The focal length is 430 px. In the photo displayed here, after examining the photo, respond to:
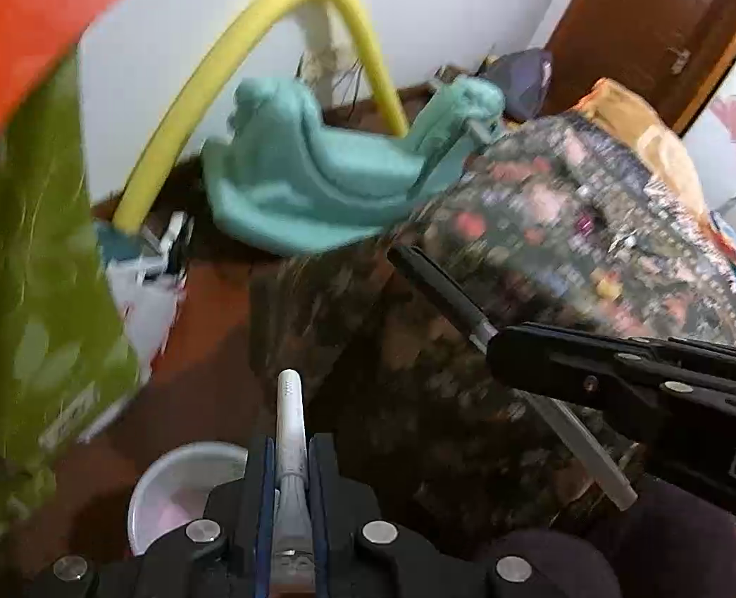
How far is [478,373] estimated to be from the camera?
1.199ft

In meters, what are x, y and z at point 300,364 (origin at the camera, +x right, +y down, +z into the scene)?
(-0.066, 0.064, 0.417)

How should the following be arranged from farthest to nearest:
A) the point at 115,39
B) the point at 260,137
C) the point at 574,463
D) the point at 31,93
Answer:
1. the point at 260,137
2. the point at 115,39
3. the point at 574,463
4. the point at 31,93

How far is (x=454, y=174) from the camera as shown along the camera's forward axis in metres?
0.906

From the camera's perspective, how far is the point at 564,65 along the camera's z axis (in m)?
2.409

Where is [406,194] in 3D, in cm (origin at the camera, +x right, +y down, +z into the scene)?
(8.7, -22.5, 91.3)

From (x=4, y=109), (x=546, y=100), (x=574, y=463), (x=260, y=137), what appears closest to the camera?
(x=4, y=109)

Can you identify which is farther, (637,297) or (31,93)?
(637,297)

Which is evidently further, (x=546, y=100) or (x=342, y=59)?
(x=546, y=100)

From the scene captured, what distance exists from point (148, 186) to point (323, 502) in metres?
0.815

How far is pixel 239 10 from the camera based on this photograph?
2.166ft

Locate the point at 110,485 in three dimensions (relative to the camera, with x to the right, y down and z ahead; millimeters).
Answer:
(-375, 275, 513)

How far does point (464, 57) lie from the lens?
1774mm

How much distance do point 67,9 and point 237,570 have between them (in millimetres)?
139

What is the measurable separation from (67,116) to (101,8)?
0.060m

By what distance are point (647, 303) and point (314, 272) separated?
0.352 meters

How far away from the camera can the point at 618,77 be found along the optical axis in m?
2.235

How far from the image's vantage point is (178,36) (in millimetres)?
598

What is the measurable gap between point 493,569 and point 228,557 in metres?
0.049

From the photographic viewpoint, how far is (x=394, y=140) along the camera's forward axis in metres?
0.920

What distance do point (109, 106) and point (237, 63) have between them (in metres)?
0.254

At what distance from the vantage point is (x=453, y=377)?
0.374 meters

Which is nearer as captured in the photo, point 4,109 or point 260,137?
point 4,109
